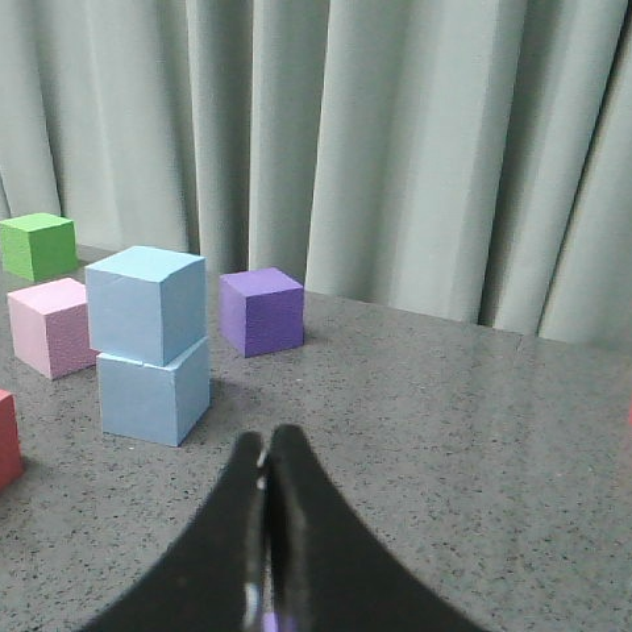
> In the frame, is the blue block near (146, 292) to the right or to the left of the purple cube near (261, 302)?
left
> is the blue block near (146, 292) narrow enough for a gripper opening of 1.4 inches? True or false?
false
> Would the gripper, opening to 4 inches, be too small for the purple cube near (261, 302)? True or false?
false
